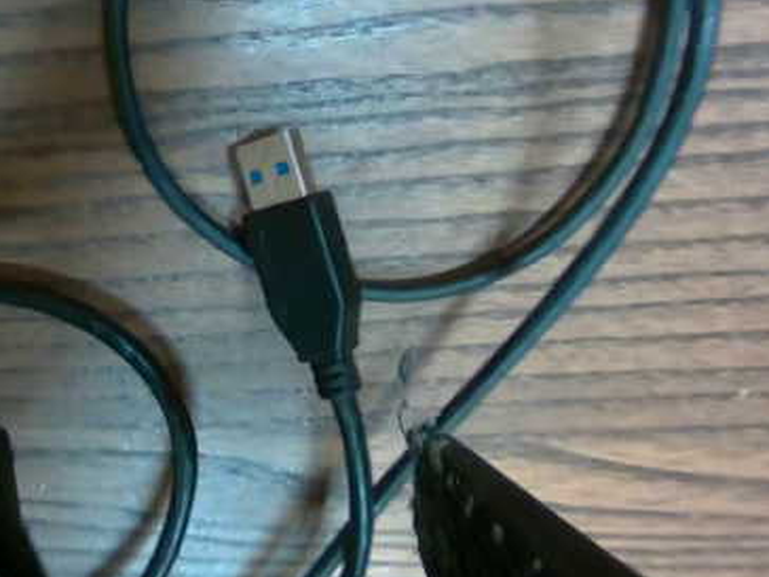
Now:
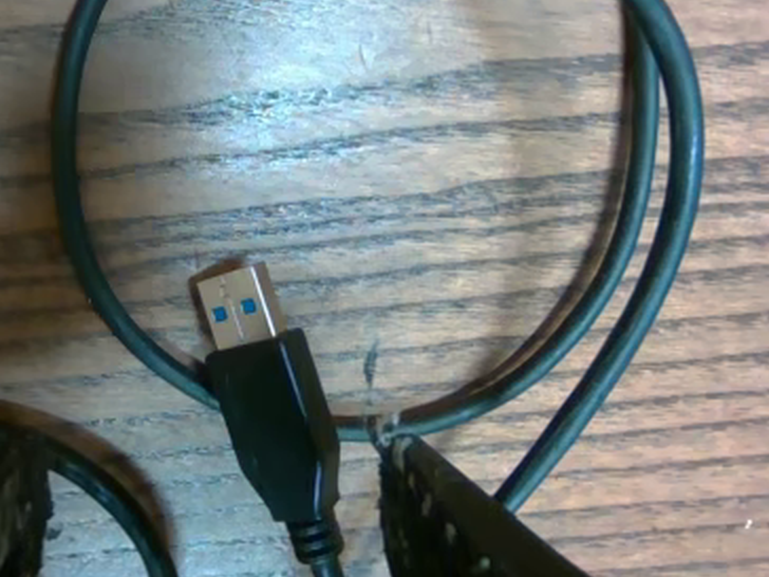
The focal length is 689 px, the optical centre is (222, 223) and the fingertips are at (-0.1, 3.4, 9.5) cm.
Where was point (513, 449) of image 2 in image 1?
[524, 316]
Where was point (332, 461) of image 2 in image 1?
[354, 311]
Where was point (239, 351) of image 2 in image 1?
[273, 211]
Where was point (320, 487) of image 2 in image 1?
[342, 331]
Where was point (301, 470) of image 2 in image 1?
[325, 317]
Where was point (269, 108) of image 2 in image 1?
out of view
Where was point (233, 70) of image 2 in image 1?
out of view
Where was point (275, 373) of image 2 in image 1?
[308, 231]
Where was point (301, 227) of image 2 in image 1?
[334, 102]
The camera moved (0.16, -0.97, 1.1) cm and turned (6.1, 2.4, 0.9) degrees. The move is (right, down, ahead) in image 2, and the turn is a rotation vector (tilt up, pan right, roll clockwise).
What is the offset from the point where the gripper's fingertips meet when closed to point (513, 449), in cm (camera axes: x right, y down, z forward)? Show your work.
Same point in image 1: (524, 316)
Lens distortion: small
Corrected for the turn = (524, 316) rotated by (-6.1, -2.4, -0.9) degrees = (498, 385)
Disparity in y = 385 − 449 = -64 px
Pixels from centre = 385 − 223 = 162 px
Depth = (focal length × move down − pixels from centre × move ahead) / disparity = (689 × (-0.97) − 162 × 1.1) / (-64) = (-668.33 − 178.2) / (-64) = -846.53 / (-64) = 13.2 cm
Right of the camera = (x − centre x) × depth / focal length = (513 − 222) × 13.2 / 689 = 5.6 cm
Down from the camera = (y − centre y) × depth / focal length = (449 − 223) × 13.2 / 689 = 4.3 cm
From the fingertips = (right, down, depth) − fingertips = (5.6, 4.3, 13.2) − (-0.1, 3.4, 9.5) = (5.7, 0.9, 3.7) cm
Between the fingers? no
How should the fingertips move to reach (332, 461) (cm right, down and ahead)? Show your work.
Same point in image 1: (354, 311)
Lens distortion: small
Corrected for the turn = (354, 311) rotated by (-6.1, -2.4, -0.9) degrees = (328, 384)
Disparity in y = 384 − 461 = -77 px
Pixels from centre = 384 − 223 = 161 px
Depth = (focal length × move down − pixels from centre × move ahead) / disparity = (689 × (-0.97) − 161 × 1.1) / (-77) = (-668.33 − 177.1) / (-77) = -845.43 / (-77) = 11.0 cm
Right of the camera = (x − centre x) × depth / focal length = (332 − 222) × 11.0 / 689 = 1.8 cm
Down from the camera = (y − centre y) × depth / focal length = (461 − 223) × 11.0 / 689 = 3.8 cm
From the fingertips = (right, down, depth) − fingertips = (1.8, 3.8, 11.0) − (-0.1, 3.4, 9.5) = (1.9, 0.4, 1.5) cm
Between the fingers? maybe
